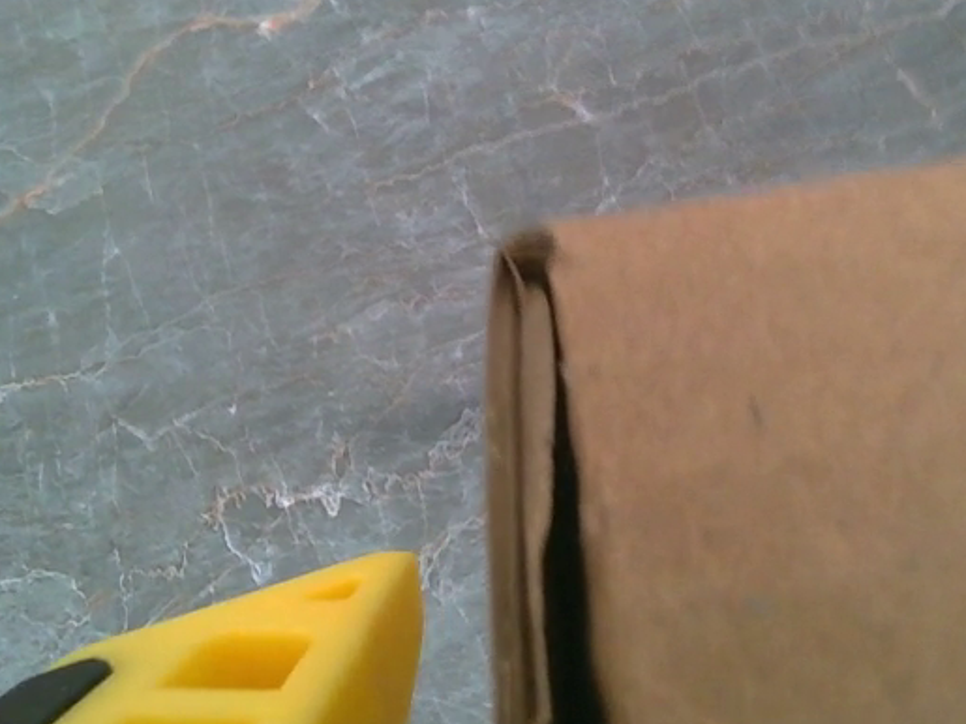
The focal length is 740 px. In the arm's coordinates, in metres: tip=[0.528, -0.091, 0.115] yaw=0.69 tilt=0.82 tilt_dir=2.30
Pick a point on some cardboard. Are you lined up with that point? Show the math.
Cardboard: pixel (826, 436)
Where the gripper would land if lowered straight down: (583, 591)
Gap right in the picture ≈ 0.061 m
Gap up in the picture ≈ 0.035 m
Picture right, in the arm's axes = (cos(yaw), sin(yaw)) = (cos(0.69), sin(0.69)) = (0.771, 0.637)
Picture up, in the arm's axes = (-sin(yaw), cos(yaw)) = (-0.637, 0.771)
Move = gap right × picture right + gap up × picture up = 0.061 × (0.771, 0.637) + 0.035 × (-0.637, 0.771) = (0.025, 0.066) m
Target = tip + move = (0.528, -0.091) + (0.025, 0.066) = (0.553, -0.025) m
Length of the move = √(0.025² + 0.066²) = 0.071 m
Lined up (within 0.02 m)? 0.071 ≥ 0.02, so no
